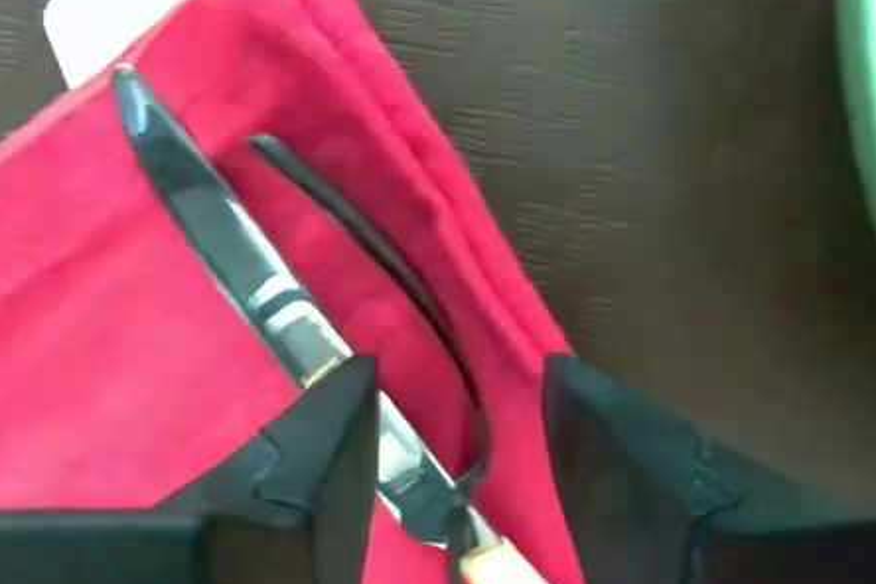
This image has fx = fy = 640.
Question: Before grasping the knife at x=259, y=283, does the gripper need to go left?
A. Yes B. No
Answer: A. Yes

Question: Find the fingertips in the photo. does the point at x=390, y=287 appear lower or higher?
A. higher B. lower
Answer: A. higher

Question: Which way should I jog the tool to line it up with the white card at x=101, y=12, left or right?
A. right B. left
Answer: B. left

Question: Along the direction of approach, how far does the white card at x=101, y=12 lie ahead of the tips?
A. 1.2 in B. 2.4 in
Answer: A. 1.2 in

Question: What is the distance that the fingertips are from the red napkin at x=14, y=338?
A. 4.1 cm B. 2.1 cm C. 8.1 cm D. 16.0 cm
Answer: C. 8.1 cm

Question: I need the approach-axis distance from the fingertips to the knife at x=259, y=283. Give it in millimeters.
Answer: 7 mm

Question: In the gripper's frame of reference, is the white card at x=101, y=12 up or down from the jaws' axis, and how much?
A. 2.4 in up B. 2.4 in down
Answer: A. 2.4 in up

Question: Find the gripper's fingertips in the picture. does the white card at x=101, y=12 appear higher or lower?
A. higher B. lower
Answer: A. higher

